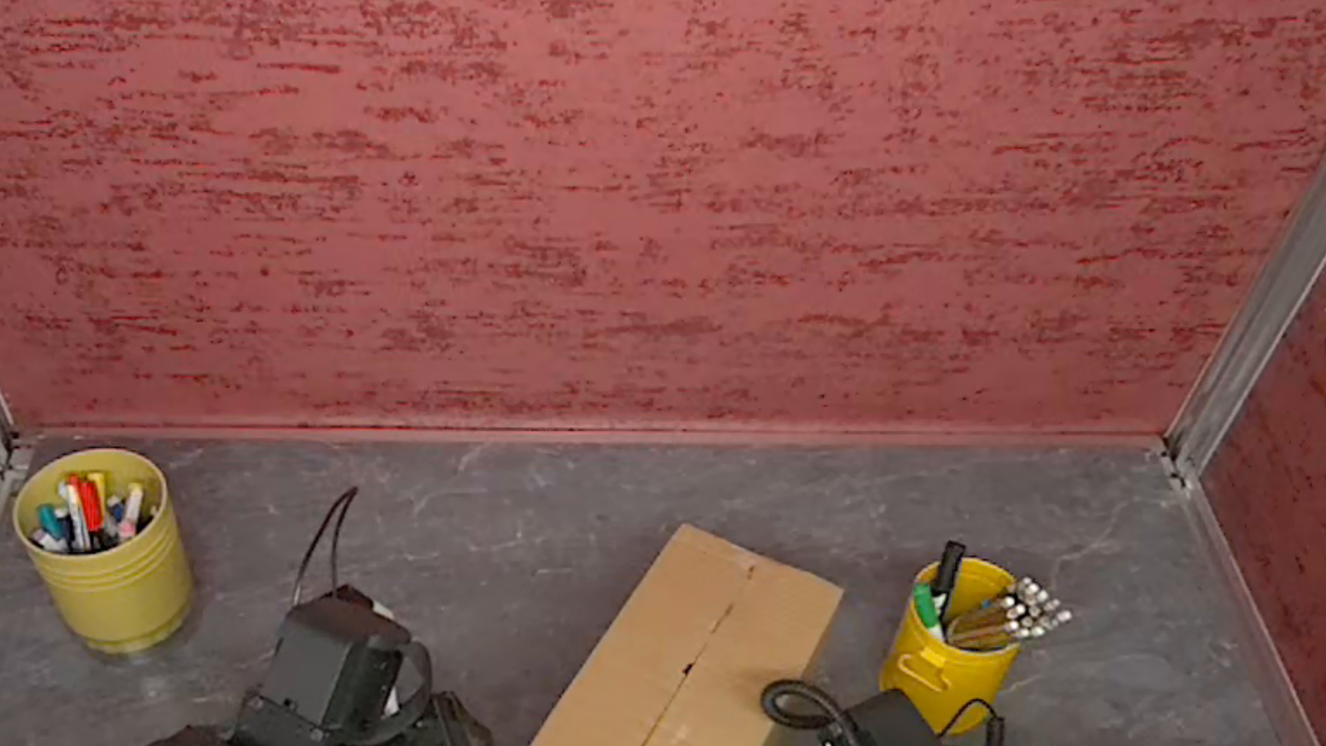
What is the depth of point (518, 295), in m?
1.129
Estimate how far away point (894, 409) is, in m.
1.247
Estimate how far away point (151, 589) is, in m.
0.981
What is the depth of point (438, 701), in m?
0.740
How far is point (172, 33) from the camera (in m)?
0.939
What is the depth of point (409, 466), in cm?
120.9
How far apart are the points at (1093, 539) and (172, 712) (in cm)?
84.4
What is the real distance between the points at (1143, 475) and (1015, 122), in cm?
39.7
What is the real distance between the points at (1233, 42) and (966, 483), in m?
0.427
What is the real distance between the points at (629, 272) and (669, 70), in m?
0.195
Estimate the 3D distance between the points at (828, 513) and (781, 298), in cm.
20.5
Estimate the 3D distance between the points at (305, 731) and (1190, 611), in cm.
84.8
